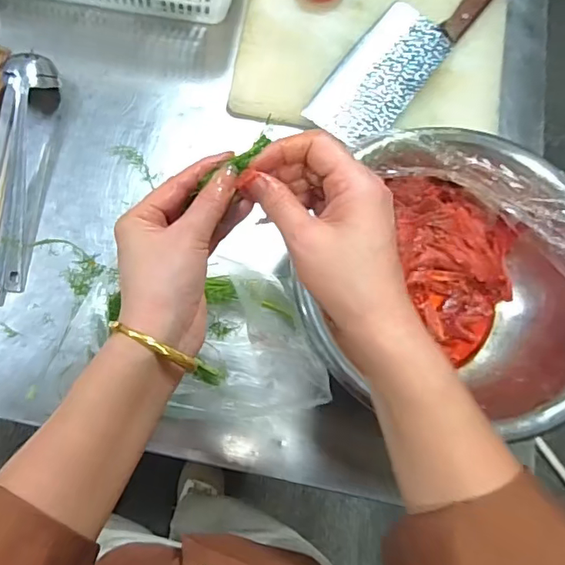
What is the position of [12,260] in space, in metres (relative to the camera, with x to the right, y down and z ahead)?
(-0.301, -0.024, 0.513)

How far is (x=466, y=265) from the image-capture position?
585 millimetres

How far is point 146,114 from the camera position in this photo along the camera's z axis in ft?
1.915

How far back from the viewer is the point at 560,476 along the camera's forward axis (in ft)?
4.605

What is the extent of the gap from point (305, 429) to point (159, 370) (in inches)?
11.79

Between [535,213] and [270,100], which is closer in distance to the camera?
[535,213]

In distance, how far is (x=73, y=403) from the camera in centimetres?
27.1

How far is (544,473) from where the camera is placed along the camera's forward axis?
1.384 meters

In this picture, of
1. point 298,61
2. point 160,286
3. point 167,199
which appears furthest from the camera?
point 298,61

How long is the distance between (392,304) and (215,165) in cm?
13.7

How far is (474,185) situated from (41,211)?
1.490 ft

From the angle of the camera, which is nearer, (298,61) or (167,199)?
(167,199)

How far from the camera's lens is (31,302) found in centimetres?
51.4

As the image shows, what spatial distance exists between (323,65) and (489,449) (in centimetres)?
47.2

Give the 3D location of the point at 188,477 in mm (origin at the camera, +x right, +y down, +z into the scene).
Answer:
(-229, 454, 1180)

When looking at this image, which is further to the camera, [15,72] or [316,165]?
[15,72]

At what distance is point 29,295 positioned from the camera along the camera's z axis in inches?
20.25

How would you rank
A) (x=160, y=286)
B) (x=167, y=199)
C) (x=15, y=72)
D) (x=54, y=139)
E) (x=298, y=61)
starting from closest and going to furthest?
1. (x=160, y=286)
2. (x=167, y=199)
3. (x=15, y=72)
4. (x=54, y=139)
5. (x=298, y=61)

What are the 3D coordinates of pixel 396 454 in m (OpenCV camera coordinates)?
(0.062, 0.102, 0.333)

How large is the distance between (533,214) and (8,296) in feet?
1.739

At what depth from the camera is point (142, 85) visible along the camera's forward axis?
596 millimetres

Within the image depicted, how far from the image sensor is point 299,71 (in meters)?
0.618

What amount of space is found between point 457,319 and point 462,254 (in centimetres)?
6.8
